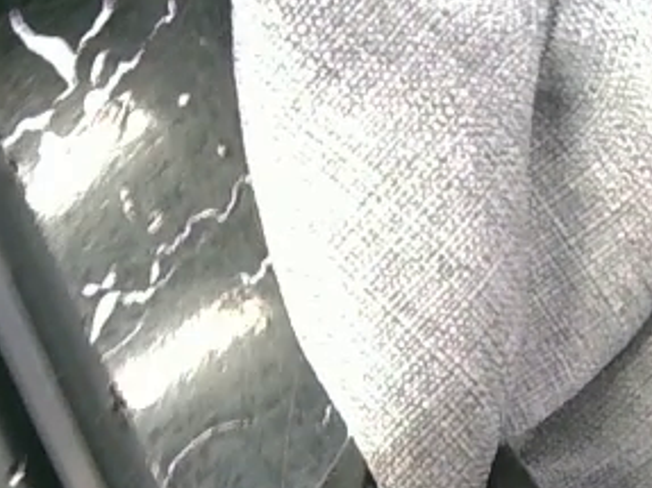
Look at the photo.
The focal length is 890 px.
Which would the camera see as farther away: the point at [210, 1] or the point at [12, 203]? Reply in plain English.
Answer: The point at [12, 203], I'd say.
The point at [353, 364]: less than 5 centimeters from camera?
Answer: no
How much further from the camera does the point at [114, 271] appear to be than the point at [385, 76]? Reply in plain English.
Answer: It's 9.1 centimeters farther away.
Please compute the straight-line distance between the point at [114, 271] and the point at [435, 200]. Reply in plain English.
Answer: My estimate is 11.0 centimeters.
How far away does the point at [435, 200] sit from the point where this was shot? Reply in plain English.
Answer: Estimated at 10.7 centimeters.
